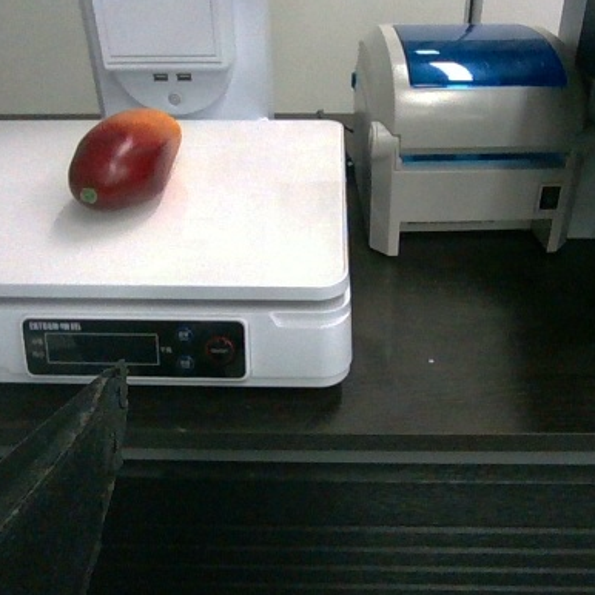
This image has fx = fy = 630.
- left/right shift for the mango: Left 0.14 metres
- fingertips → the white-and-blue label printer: 0.42 metres
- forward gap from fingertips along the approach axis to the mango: 0.30 metres
